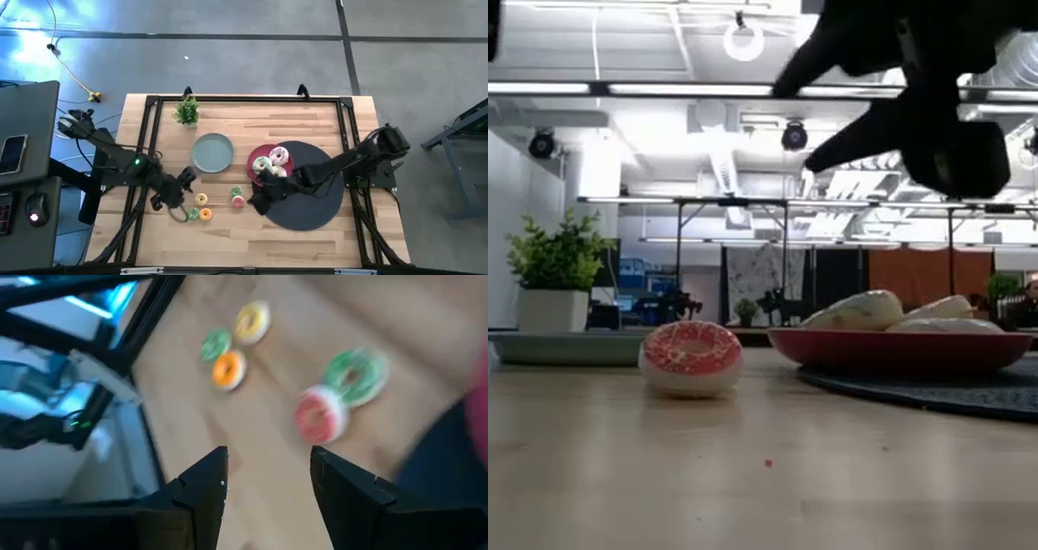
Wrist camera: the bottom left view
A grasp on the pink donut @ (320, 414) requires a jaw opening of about 4.5 centimetres.
